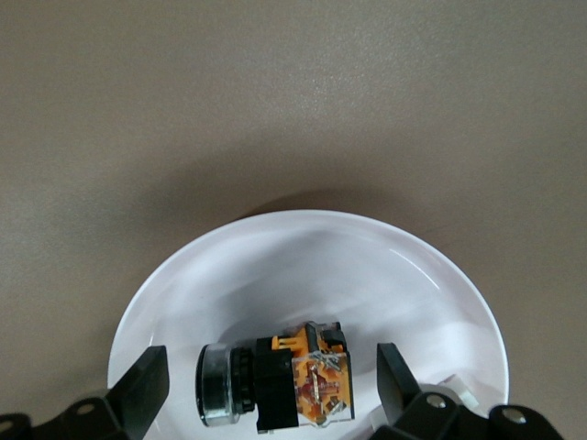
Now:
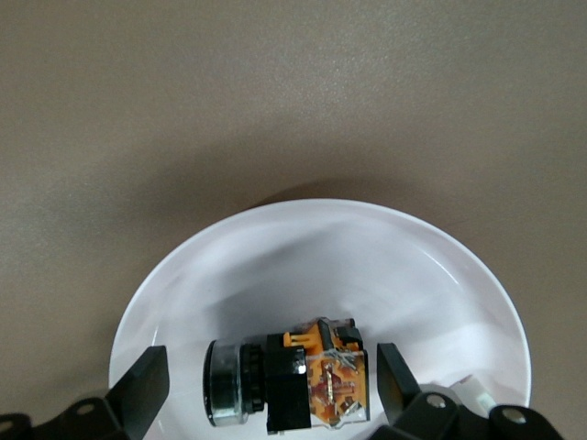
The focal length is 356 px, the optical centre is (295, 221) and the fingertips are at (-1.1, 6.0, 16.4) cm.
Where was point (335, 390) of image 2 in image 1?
[321, 391]
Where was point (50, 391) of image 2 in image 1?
[52, 394]
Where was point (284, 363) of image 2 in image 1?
[272, 365]
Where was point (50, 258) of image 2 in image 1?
[51, 270]
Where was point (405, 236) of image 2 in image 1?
[388, 244]
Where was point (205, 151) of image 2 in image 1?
[195, 166]
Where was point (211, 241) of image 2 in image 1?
[202, 250]
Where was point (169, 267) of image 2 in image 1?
[162, 275]
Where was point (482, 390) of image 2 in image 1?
[465, 388]
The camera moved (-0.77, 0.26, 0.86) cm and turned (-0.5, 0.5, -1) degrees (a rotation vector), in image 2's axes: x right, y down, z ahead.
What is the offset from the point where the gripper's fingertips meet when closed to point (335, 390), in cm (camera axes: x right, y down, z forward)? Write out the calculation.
Same point in image 1: (321, 391)
Lens distortion: small
Corrected for the turn = (321, 391) rotated by (0.5, -0.5, 1) degrees = (315, 388)
Disparity in x = 315 - 335 = -20 px
Pixels from centre = 315 - 295 = 20 px
Depth = (focal length * move right - pixels from centre * move ahead) / disparity = (356 * (-0.77) - 20 * 0.86) / (-20) = (-274.12 - 17.2) / (-20) = -291.32 / (-20) = 14.6 cm
Right of the camera = (x - centre x) * depth / focal length = (335 - 295) * 14.6 / 356 = 1.6 cm
Down from the camera = (y - centre y) * depth / focal length = (390 - 221) * 14.6 / 356 = 6.9 cm
Offset = (right, down, depth) - fingertips = (1.6, 6.9, 14.6) - (-1.1, 6.0, 16.4) = (2.7, 0.9, -1.8) cm
Between the fingers? maybe
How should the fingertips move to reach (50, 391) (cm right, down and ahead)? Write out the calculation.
Same point in image 1: (52, 394)
Lens distortion: small
Corrected for the turn = (52, 394) rotated by (0.5, -0.5, 1) degrees = (45, 387)
Disparity in x = 45 - 50 = -5 px, too small to triangulate
Depth: about 17.7 cm
Right of the camera: about -12.3 cm
Down from the camera: about 8.6 cm
Offset = (right, down, depth) - fingertips = (-12.3, 8.6, 17.7) - (-1.1, 6.0, 16.4) = (-11.2, 2.6, 1.3) cm
Between the fingers? no
